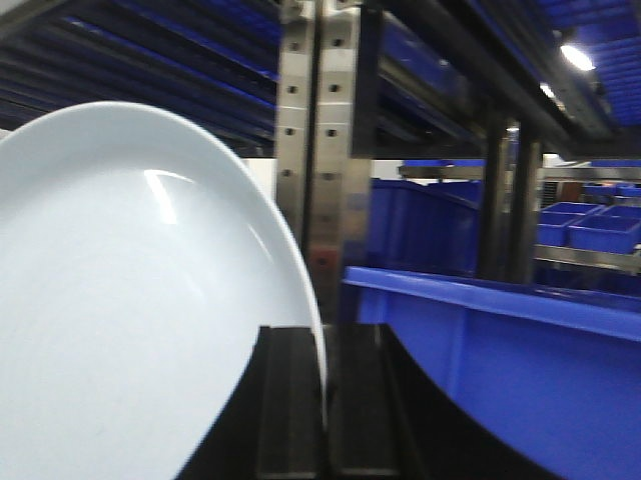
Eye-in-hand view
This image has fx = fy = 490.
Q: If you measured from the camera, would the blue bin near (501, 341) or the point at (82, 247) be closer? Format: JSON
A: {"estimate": "point at (82, 247)"}
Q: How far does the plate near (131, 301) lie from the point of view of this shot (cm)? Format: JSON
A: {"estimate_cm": 18.1}
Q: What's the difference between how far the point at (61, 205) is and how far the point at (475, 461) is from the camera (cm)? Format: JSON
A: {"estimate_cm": 12.7}
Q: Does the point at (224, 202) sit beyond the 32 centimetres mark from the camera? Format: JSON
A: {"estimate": false}
